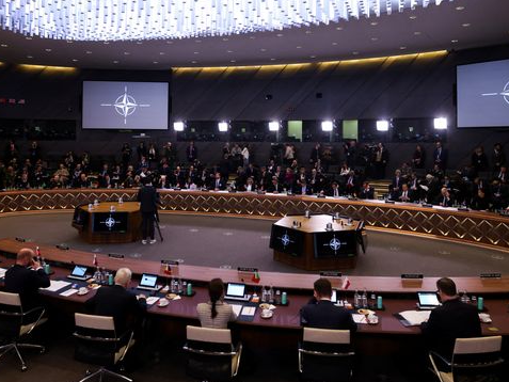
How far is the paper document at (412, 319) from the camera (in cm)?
388.1
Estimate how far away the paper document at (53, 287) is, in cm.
478.1
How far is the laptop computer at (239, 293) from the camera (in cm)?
451.2
